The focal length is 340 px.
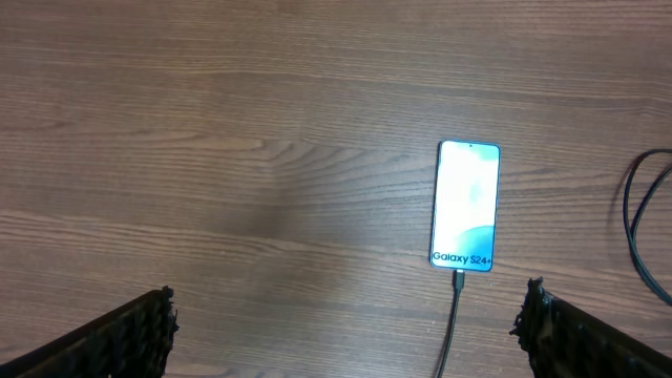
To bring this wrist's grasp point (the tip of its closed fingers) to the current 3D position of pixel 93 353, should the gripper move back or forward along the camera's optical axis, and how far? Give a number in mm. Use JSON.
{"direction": "back", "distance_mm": 41}

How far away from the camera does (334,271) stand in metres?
0.42

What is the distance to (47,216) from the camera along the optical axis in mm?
432

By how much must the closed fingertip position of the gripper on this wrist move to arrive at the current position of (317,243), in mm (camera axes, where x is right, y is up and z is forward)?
(-23, -32, 330)

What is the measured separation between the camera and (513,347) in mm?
413

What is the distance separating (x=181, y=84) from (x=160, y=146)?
0.280 ft

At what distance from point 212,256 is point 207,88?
0.709 ft

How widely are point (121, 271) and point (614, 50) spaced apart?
69.3cm

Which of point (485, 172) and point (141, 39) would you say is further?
point (141, 39)

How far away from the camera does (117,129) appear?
43.9 centimetres

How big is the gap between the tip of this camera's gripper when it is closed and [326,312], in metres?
0.34

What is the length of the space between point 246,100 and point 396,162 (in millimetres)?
209

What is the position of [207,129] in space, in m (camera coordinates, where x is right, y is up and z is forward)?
(-0.167, 0.077, 0.438)

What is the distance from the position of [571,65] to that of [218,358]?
22.92 inches

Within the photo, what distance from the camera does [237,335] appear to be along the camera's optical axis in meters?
0.42

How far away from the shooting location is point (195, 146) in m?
0.44

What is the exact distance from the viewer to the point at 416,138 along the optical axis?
17.07 inches

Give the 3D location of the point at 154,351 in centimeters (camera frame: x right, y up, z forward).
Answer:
(-3.9, -3.5, 7.3)

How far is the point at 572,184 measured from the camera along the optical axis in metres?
0.43

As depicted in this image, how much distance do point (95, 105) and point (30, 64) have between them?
10.5 centimetres

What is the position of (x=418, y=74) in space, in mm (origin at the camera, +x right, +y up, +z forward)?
(105, 150, 440)

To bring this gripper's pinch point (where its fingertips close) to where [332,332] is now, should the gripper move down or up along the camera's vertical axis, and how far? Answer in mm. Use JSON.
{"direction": "down", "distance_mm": 141}

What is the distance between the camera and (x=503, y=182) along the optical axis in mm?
428
